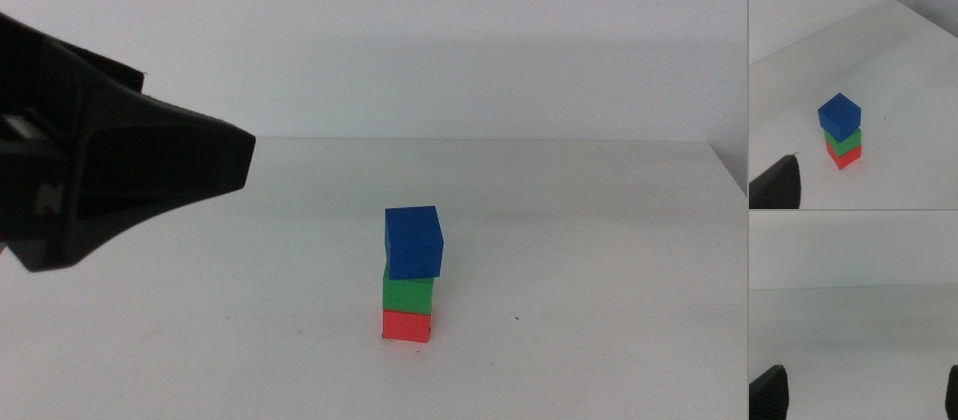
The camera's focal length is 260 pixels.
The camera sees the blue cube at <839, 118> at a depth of 41 cm.
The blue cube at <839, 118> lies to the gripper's left.
